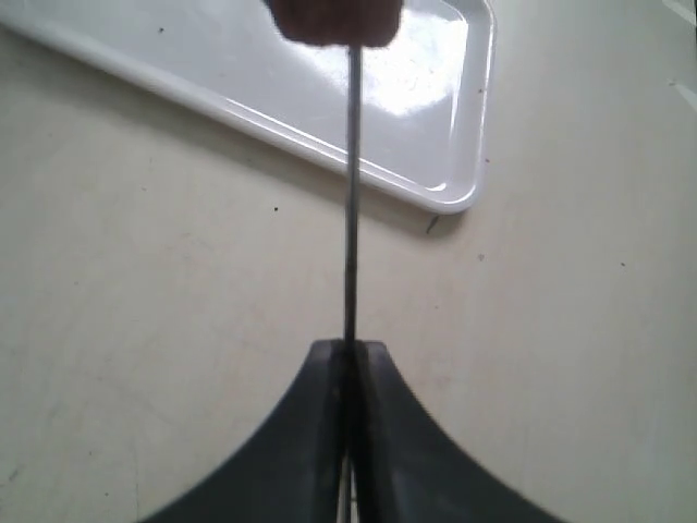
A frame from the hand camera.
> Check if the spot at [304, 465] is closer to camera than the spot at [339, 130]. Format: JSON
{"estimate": true}
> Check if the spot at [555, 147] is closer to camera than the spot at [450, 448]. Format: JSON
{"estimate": false}
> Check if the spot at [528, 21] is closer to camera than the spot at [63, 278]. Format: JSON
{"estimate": false}
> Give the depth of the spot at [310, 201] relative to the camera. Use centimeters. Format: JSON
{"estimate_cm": 25.9}
